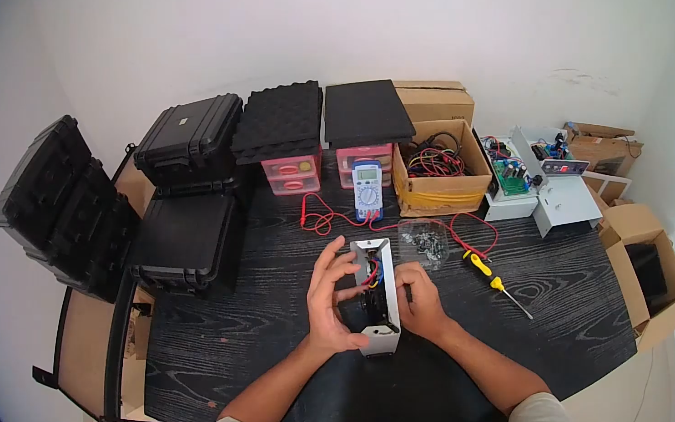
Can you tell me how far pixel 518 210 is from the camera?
1.903ft

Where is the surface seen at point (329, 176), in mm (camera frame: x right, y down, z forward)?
(-22, -93, 762)

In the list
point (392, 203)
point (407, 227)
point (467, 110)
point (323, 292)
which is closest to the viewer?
point (323, 292)

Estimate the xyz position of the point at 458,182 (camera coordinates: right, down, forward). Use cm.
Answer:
(25.7, -5.8, 55.3)

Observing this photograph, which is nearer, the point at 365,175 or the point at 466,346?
the point at 466,346

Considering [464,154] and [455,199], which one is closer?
[455,199]

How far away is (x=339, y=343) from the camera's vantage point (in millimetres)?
337

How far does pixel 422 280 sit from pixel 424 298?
0.029m

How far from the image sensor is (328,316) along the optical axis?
0.353 meters

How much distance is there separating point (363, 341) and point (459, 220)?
0.440m

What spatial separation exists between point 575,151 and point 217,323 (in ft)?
6.045

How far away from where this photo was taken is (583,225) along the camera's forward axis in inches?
21.39

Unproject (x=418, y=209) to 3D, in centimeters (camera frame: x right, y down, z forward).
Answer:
(18.6, -0.2, 62.3)

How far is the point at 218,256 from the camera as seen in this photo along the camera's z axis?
0.517 m

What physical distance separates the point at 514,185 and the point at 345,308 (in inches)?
19.51

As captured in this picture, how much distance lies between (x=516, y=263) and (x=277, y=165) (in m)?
0.623

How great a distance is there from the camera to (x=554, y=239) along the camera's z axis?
1.784 ft

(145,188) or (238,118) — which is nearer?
(238,118)

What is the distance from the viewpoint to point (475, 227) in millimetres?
614

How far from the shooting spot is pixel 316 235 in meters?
0.657

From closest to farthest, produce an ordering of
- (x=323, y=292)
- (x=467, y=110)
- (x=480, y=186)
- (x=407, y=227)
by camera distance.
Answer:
(x=323, y=292) → (x=480, y=186) → (x=407, y=227) → (x=467, y=110)

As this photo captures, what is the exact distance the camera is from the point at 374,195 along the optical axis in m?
0.634

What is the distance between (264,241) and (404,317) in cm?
38.5
